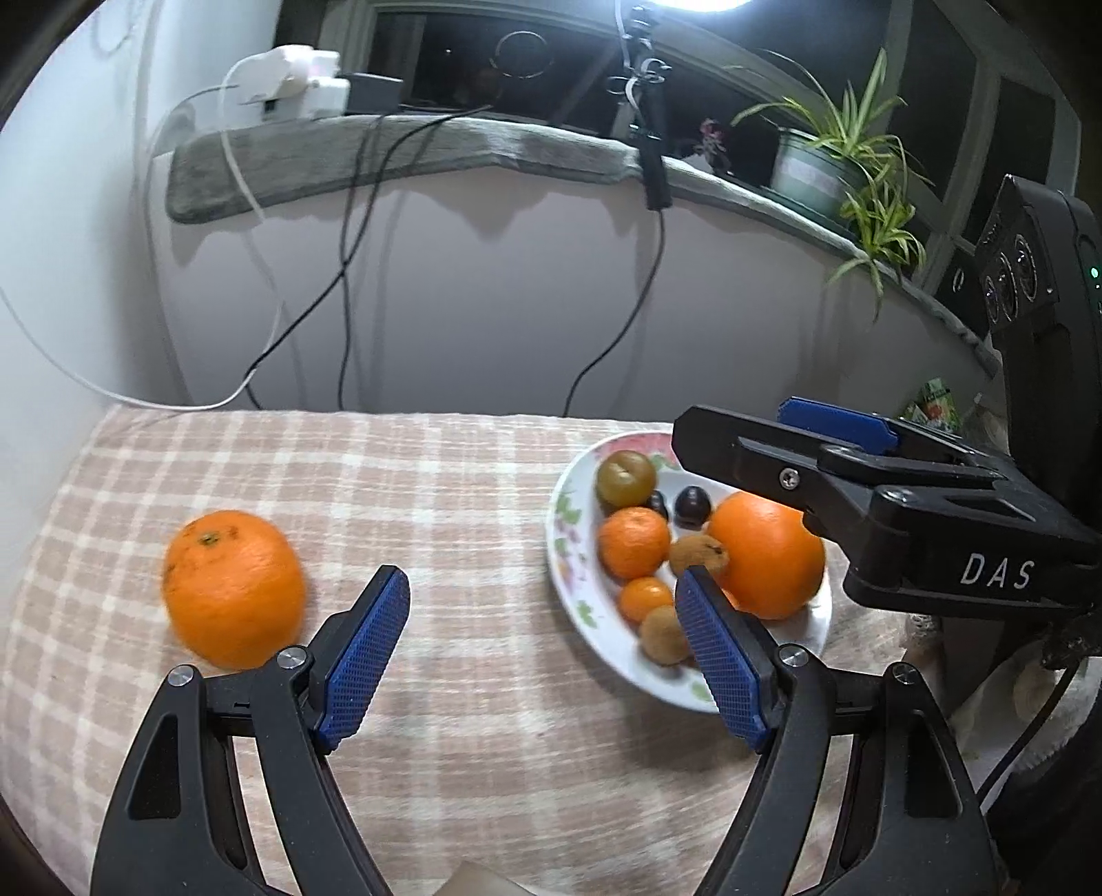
How about the round brown fruit near (625, 477), does it exceed 2.2 inches across? Write 1 for yes and 0 for no.
0
Tell me how far into the scene the potted plant near (824, 163) sits, measured from the camera. Answer in inches. Leave out the unit.
13.6
